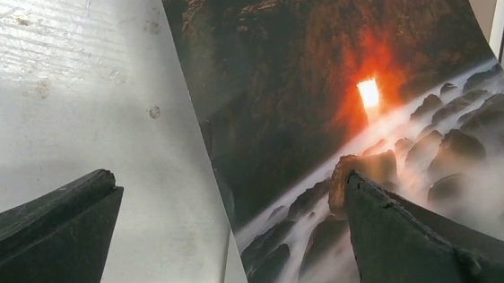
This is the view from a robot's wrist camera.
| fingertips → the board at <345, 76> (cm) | 15.1 |
